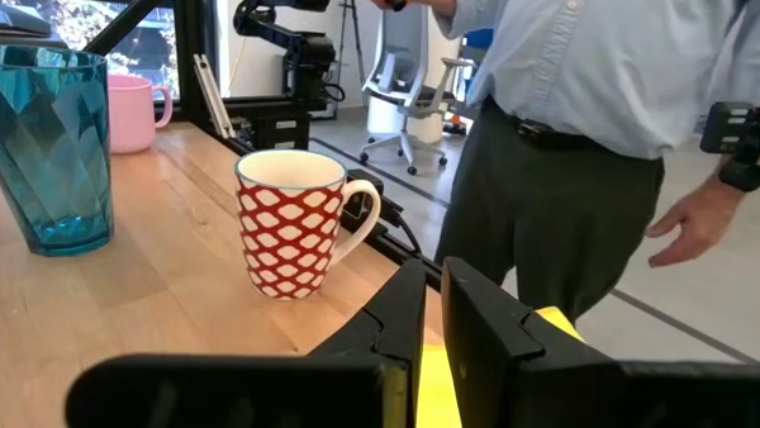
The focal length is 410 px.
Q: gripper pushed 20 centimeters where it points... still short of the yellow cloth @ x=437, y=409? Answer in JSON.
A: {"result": false}
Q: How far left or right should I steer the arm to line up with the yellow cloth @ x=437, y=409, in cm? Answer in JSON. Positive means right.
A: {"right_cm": 1.4}
